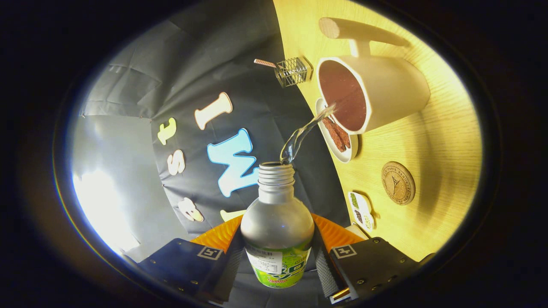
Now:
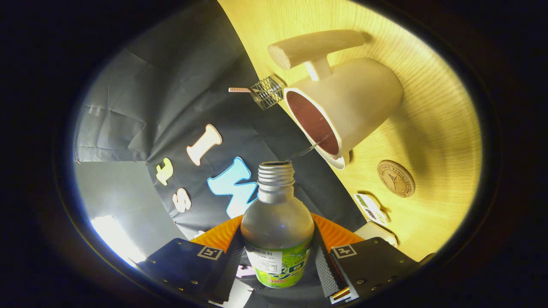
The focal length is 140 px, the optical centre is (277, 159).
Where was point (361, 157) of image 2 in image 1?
[368, 154]
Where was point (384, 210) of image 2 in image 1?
[373, 215]
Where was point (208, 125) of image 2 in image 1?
[222, 93]
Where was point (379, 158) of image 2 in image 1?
[388, 159]
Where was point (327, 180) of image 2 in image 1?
[325, 171]
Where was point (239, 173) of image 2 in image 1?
[240, 145]
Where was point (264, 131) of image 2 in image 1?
[277, 110]
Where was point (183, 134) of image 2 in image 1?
[195, 98]
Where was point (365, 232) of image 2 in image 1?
hidden
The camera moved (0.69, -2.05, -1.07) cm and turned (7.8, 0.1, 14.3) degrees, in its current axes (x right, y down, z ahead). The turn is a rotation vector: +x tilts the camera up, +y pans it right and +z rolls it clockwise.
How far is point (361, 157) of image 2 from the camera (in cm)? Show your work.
In image 1: (368, 154)
Lens distortion: too large to triangulate
Estimated depth ≈ 26.1 cm
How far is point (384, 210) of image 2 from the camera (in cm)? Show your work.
In image 1: (373, 215)
Lens distortion: too large to triangulate
Estimated depth ≈ 28.3 cm
